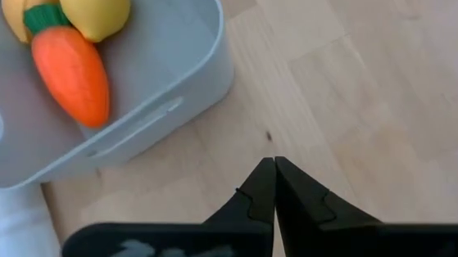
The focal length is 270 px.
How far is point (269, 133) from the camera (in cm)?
18.2
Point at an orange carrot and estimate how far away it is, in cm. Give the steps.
Pixel: (68, 62)
Endpoints: (42, 79), (96, 52)
Size in pixels = √((96 - 42)² + (79 - 52)²) = 60 px
Actual size ≈ 3.8 cm
Distance from the camera = focal length × actual size / size in pixels = 270 × 3.8 / 60 = 17.1 cm
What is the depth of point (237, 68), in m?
0.190
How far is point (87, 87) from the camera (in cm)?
17.3
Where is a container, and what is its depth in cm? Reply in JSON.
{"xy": [166, 56], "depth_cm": 19.4}
